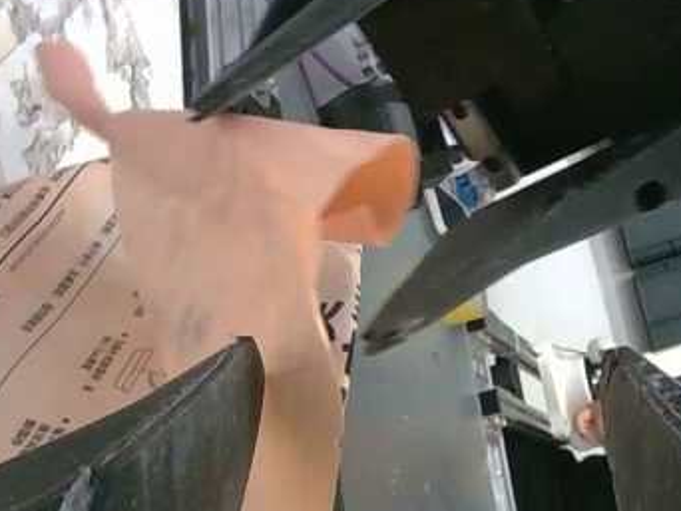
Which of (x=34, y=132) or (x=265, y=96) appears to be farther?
(x=265, y=96)

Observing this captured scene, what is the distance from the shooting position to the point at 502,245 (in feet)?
0.619

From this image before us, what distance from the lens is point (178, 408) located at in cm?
11.4

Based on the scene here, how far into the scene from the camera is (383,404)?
2.245ft

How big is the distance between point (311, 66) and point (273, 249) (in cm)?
61.7

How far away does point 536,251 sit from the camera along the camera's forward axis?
0.189 meters

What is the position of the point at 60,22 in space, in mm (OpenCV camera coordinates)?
(-150, -127, 451)

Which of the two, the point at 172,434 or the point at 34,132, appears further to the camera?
the point at 34,132

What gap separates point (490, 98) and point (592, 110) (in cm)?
3.4

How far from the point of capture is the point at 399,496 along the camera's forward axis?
0.660 meters

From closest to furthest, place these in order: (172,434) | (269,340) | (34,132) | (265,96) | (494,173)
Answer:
1. (172,434)
2. (269,340)
3. (494,173)
4. (34,132)
5. (265,96)

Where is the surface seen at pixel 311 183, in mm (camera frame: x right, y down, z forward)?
(-6, -15, 167)

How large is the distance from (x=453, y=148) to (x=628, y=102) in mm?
294

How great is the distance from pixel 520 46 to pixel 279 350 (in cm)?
11.2

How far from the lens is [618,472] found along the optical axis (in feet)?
0.422

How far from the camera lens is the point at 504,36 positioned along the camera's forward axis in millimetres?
215

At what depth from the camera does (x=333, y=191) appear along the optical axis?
0.168m

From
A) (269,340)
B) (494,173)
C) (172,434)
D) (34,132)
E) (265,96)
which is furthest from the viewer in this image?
(265,96)

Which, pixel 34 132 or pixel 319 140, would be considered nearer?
pixel 319 140

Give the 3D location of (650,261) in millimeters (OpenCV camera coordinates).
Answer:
(965, 18, 2325)

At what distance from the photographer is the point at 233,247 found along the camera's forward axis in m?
0.174

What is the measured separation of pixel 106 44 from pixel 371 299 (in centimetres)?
33.1
